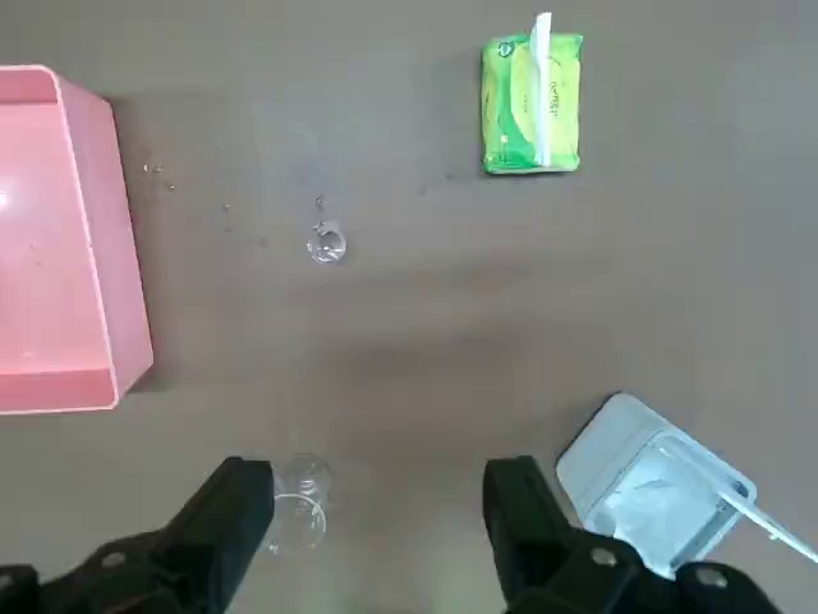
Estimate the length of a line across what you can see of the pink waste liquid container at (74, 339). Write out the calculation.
Physical size ≈ 31.3 cm
Opposite edges: (76, 87), (76, 409)
Apparent size = 409 - 87 = 322 px
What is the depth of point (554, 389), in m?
0.62
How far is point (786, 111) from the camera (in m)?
0.56
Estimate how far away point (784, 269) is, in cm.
60.1
